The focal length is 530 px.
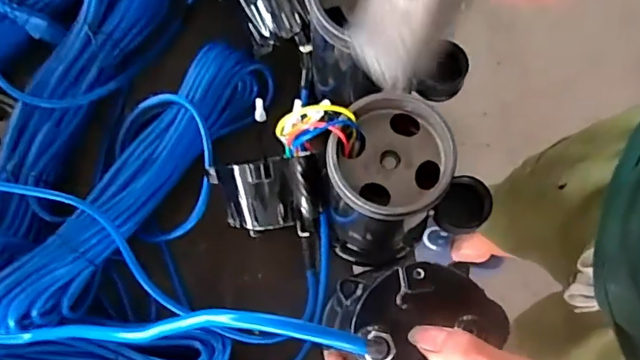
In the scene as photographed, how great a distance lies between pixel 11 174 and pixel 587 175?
1.841 ft

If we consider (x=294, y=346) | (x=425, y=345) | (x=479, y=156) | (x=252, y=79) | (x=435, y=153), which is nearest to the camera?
(x=425, y=345)

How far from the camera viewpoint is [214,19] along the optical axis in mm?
655

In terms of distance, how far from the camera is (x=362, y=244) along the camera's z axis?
513 mm

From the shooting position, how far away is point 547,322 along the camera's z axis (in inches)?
25.89

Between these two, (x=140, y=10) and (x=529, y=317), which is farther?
(x=529, y=317)

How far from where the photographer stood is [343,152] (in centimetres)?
39.7

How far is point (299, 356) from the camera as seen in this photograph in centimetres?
50.8

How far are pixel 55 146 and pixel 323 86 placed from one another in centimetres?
27.1

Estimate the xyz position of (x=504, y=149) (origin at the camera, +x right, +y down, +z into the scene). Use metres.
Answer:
(0.517, -0.080, 1.498)

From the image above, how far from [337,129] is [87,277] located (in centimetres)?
28.6

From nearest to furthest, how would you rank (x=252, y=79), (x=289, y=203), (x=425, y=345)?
(x=425, y=345)
(x=289, y=203)
(x=252, y=79)

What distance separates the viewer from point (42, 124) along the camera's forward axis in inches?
20.83

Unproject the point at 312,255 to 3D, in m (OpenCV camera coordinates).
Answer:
(-0.007, 0.074, 0.510)

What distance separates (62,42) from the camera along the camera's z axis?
0.56 m

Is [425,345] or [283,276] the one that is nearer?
[425,345]

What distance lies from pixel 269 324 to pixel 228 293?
32.0 cm

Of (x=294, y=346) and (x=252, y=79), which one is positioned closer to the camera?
(x=294, y=346)

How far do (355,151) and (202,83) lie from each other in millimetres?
222

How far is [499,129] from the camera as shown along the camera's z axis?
1.48 metres

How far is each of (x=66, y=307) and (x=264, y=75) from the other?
0.974 ft

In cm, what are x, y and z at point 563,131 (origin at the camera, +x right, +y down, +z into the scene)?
(66.1, -12.7, 145.1)

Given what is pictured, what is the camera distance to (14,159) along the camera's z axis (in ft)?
1.70
